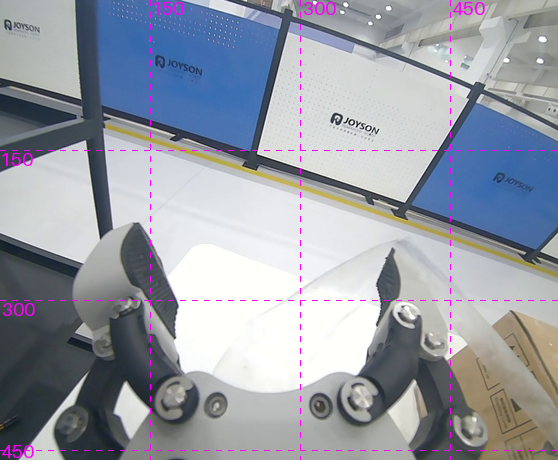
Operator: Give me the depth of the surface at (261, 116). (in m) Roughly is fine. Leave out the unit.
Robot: 2.0
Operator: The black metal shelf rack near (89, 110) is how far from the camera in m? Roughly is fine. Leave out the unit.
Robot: 0.3
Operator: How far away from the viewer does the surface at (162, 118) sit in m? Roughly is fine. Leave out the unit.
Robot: 2.1
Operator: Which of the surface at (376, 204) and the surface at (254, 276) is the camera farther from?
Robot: surface at (376, 204)
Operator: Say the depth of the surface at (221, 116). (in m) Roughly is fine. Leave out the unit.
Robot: 2.1
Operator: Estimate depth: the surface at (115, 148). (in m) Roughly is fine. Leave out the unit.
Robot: 1.8
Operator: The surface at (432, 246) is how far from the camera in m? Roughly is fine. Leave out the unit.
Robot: 2.0
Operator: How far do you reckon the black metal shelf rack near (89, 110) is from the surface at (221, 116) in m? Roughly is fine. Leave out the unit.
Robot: 1.9
